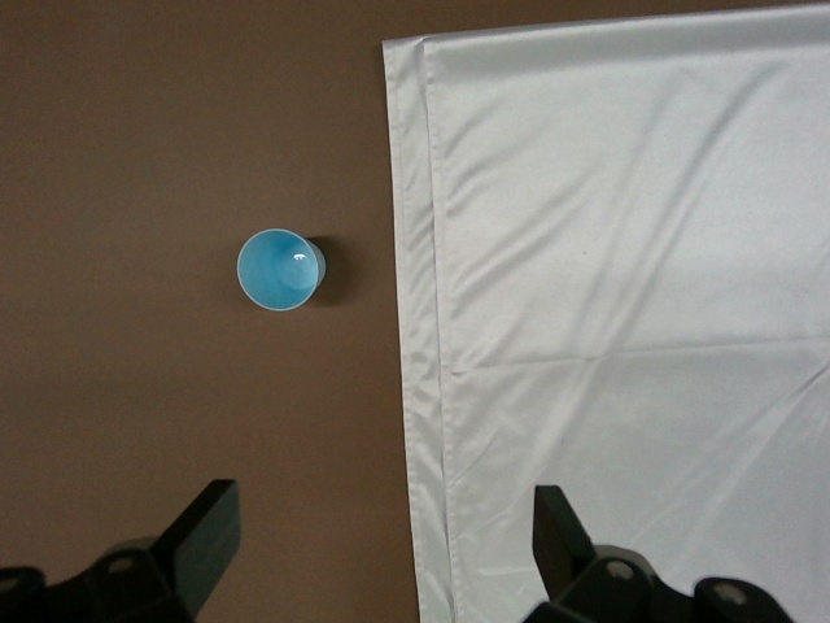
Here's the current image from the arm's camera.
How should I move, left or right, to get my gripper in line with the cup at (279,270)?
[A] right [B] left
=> B
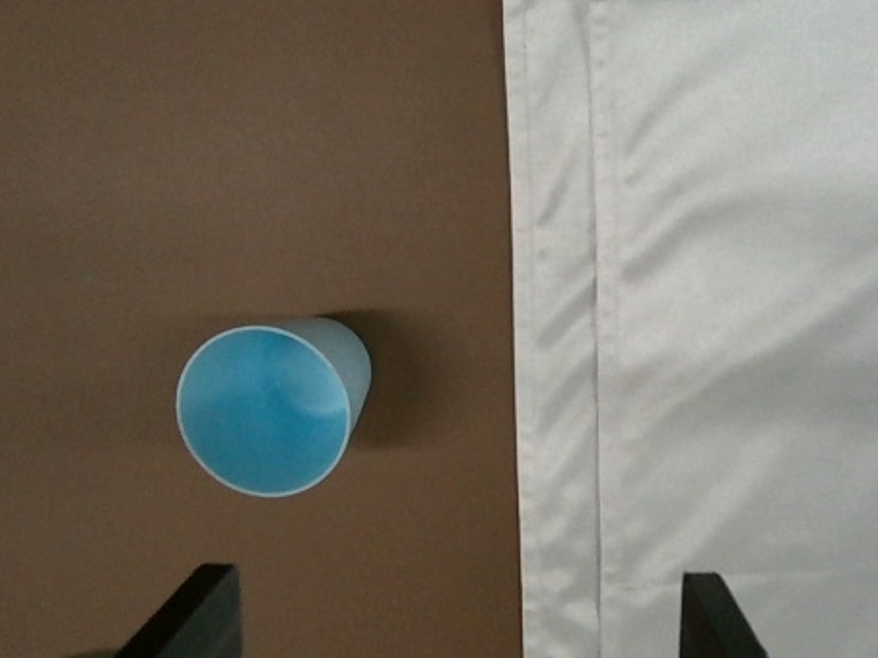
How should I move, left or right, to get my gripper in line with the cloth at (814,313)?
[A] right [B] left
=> A
